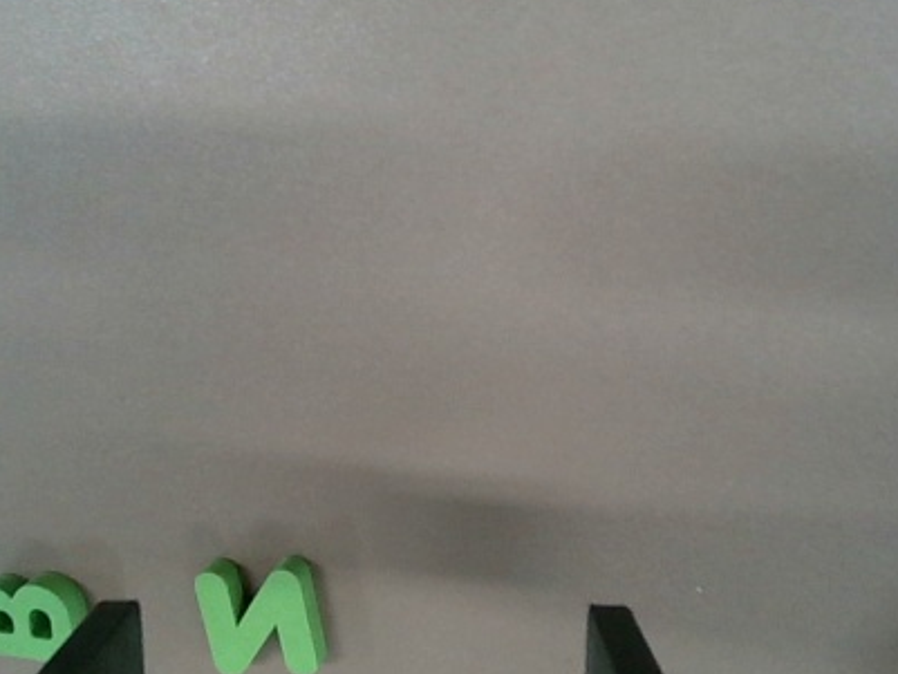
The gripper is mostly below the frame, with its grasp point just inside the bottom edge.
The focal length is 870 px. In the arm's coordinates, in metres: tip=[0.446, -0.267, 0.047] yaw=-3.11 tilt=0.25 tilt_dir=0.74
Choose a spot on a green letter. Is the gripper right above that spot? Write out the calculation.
Green letter: pixel (287, 605)
Where the gripper would land: (417, 527)
Error right in the image: about -0.033 m
Error up in the image: about -0.021 m
Image right, in the arm's axes = (cos(yaw), sin(yaw)) = (cos(-3.11), sin(-3.11)) = (-1.000, -0.032)
Image up, in the arm's axes = (-sin(yaw), cos(yaw)) = (0.032, -1.000)
Move = error right * image right + error up * image up = -0.033 * (-1.000, -0.032) + (-0.021) * (0.032, -1.000) = (0.032, 0.022) m
Goal = tip + move = (0.446, -0.267) + (0.032, 0.022) = (0.478, -0.245) m
Distance to move = sqrt(0.032^2 + 0.022^2) = 0.039 m
Lined up (within 0.02 m)? 0.039 >= 0.02, so no
